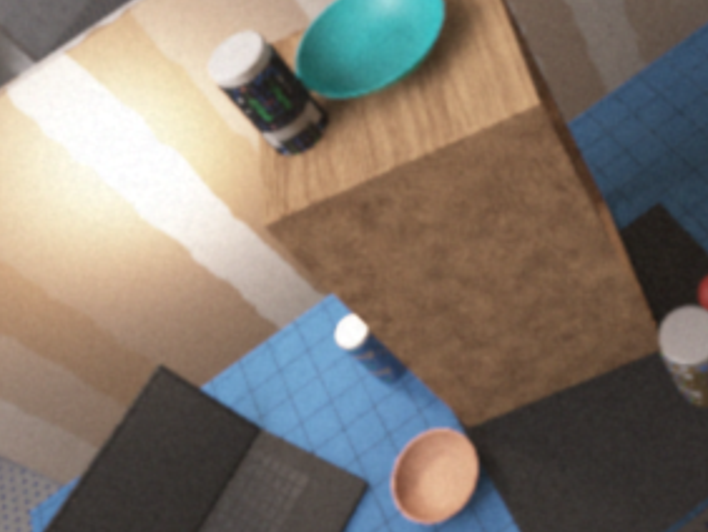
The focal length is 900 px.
> By what amount is the can at pixel [370, 352] deeper than point [382, 144]?
(a) 2023 millimetres (b) 931 millimetres (c) 428 millimetres
(c) 428 millimetres
> By what amount is point [229, 420] deeper than the bowl at pixel [370, 38]?
(a) 446 millimetres (b) 865 millimetres
(a) 446 millimetres
> By what amount is point [455, 465] deeper than point [455, 99]?
(a) 702 millimetres (b) 398 millimetres
(b) 398 millimetres
